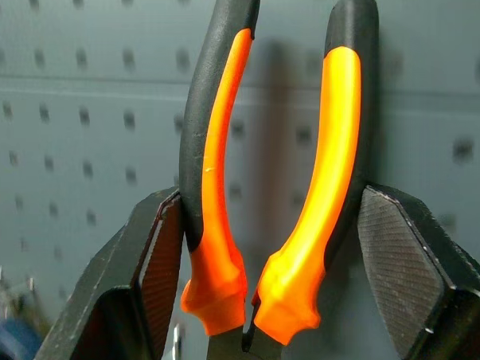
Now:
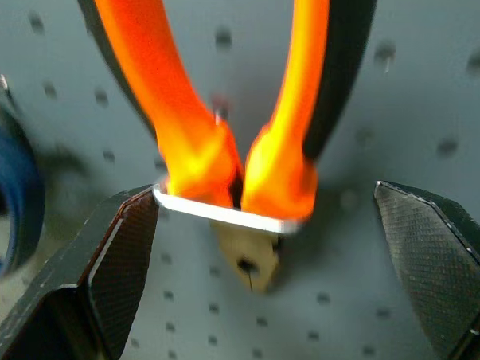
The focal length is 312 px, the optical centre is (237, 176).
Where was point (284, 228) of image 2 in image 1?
moved
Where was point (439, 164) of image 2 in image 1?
out of view
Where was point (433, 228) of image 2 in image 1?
on the gripper
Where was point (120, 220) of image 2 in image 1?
on the gripper
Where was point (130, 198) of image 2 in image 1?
on the gripper
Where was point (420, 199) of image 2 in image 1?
on the gripper
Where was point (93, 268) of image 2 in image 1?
on the gripper
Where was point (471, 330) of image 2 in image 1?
on the gripper
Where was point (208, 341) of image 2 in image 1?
out of view
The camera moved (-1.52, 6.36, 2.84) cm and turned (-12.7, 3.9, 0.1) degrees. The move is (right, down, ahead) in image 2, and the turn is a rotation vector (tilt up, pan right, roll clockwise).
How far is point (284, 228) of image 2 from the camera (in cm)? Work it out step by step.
Match in image 1: it moved, so can't triangulate
Depth ~ 8.1 cm
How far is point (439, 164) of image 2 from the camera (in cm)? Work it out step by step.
Match in image 1: out of view, so can't triangulate
Depth ~ 10.4 cm
